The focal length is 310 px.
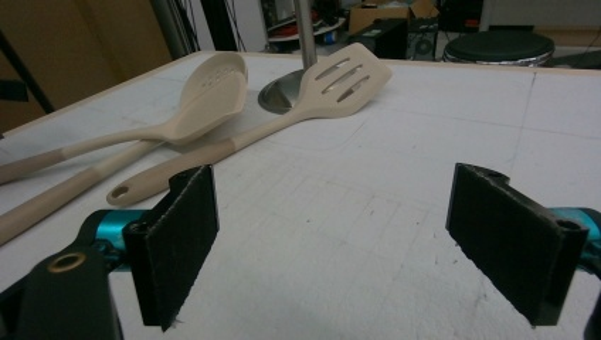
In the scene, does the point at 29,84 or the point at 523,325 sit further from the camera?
the point at 29,84

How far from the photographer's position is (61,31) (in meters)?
1.544

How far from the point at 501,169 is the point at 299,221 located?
149mm

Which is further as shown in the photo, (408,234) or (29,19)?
(29,19)

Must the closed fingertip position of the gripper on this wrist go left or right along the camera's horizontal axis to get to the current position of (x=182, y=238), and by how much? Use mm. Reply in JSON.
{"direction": "left", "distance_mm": 38}

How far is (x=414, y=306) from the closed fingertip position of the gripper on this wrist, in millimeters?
87

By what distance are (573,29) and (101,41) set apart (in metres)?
2.392

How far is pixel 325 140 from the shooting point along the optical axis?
29.0 cm

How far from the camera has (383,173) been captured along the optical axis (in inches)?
9.39

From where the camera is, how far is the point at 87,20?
5.276ft

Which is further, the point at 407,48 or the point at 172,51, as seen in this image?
the point at 172,51

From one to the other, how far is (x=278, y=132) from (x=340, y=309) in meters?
0.200

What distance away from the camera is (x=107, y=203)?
0.270 meters

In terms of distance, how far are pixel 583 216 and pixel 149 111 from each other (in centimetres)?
46.4

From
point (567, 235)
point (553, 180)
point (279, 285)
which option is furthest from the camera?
point (553, 180)

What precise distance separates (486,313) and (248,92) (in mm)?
365

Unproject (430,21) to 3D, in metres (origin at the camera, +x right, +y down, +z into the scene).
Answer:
(0.688, -0.786, 1.621)

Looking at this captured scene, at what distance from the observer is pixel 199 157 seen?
28.1 centimetres

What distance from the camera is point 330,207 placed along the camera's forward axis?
21.9cm

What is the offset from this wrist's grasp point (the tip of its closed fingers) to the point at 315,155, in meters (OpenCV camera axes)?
(0.004, -0.021, 0.162)

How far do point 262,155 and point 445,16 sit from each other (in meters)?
2.822

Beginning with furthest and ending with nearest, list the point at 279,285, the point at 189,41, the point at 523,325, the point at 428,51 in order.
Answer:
the point at 428,51
the point at 189,41
the point at 279,285
the point at 523,325

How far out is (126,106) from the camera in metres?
0.459

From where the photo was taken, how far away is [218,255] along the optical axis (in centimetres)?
20.1

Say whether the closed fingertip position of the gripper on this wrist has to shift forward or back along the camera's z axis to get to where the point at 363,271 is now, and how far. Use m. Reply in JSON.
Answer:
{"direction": "forward", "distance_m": 0.062}

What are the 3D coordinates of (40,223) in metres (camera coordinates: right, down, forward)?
(-0.224, 0.046, 0.262)

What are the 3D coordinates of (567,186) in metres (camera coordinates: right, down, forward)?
(0.172, 0.011, 0.197)
